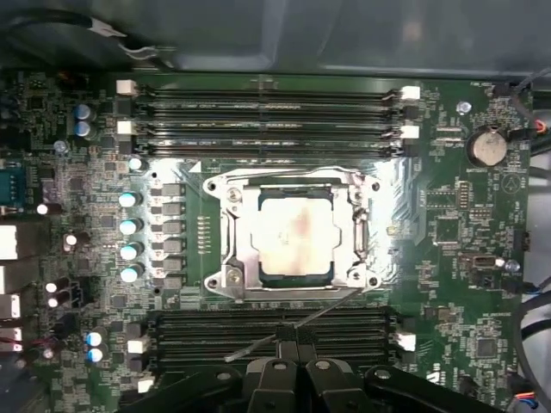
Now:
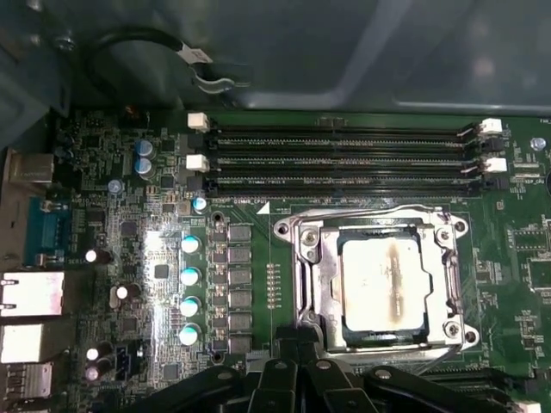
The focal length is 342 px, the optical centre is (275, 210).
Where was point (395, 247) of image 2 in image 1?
[310, 205]
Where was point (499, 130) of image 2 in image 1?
[417, 97]
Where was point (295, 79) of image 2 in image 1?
[217, 46]
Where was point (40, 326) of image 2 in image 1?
[2, 268]
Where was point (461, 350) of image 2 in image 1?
[363, 292]
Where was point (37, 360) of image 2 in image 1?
[3, 292]
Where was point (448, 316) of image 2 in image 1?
[353, 264]
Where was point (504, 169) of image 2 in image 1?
[416, 136]
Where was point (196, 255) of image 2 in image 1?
[136, 208]
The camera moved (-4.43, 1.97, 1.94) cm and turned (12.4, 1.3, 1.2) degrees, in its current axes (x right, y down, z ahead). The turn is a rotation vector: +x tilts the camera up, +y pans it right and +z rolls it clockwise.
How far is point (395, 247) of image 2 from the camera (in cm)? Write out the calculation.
In image 1: (310, 205)
Lens distortion: small
Without the rotation = (310, 205) rotated by (-12.4, -1.3, -1.2) degrees = (303, 279)
Parallax in x = 303 - 395 = -92 px
Pixels from centre = 303 - 275 = 28 px
Depth = (focal length * move right - pixels from centre * move ahead) / parallax = (342 * (-4.43) - 28 * 1.94) / (-92) = (-1515.06 - 54.32) / (-92) = -1569.38 / (-92) = 17.1 cm
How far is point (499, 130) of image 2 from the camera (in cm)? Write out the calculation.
In image 1: (417, 97)
Lens distortion: small
Without the rotation = (417, 97) rotated by (-12.4, -1.3, -1.2) degrees = (400, 173)
Parallax in x = 400 - 499 = -99 px
Pixels from centre = 400 - 275 = 125 px
Depth = (focal length * move right - pixels from centre * move ahead) / parallax = (342 * (-4.43) - 125 * 1.94) / (-99) = (-1515.06 - 242.5) / (-99) = -1757.56 / (-99) = 17.8 cm
